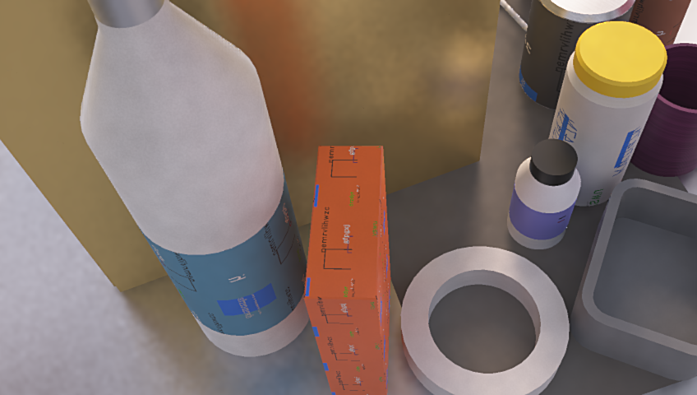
range to the bottle at (544, 195):
20.0in
range to the jar at (607, 102):
18.7in
distance between the box at (350, 269) and the bottle at (544, 195):
7.5in
the spot at pixel (657, 170) depth value:
23.0in
